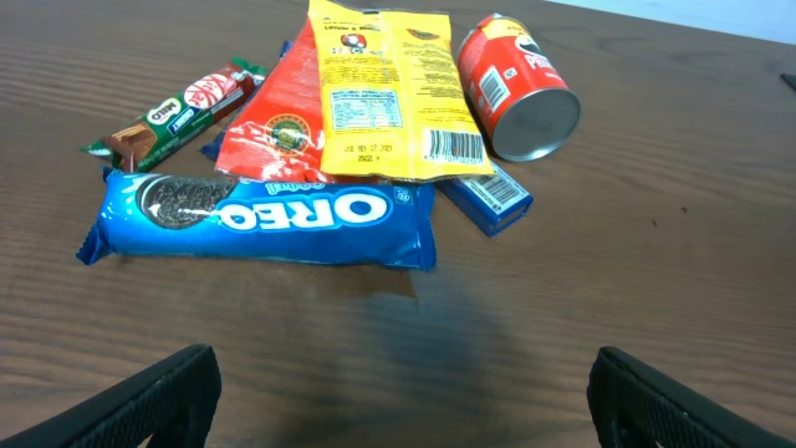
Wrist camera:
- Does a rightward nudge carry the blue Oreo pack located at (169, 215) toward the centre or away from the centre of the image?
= toward the centre
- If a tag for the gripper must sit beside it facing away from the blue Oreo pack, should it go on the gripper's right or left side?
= right
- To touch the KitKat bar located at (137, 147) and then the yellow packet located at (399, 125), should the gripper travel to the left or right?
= right
